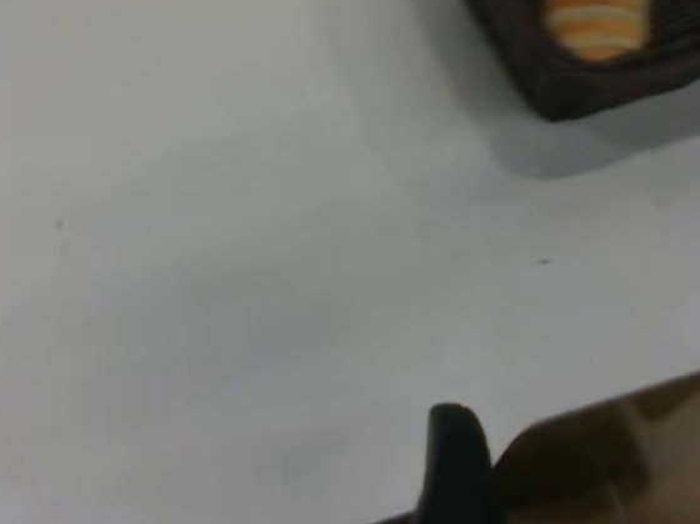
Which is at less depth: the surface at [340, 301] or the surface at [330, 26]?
The surface at [340, 301].
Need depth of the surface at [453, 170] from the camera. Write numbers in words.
Forty-nine centimetres.
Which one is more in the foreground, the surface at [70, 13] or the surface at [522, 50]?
The surface at [522, 50].
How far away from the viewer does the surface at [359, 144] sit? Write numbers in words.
Fifty centimetres.
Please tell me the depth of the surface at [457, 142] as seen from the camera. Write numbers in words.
Fifty centimetres.
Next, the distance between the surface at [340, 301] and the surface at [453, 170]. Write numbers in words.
Twelve centimetres.
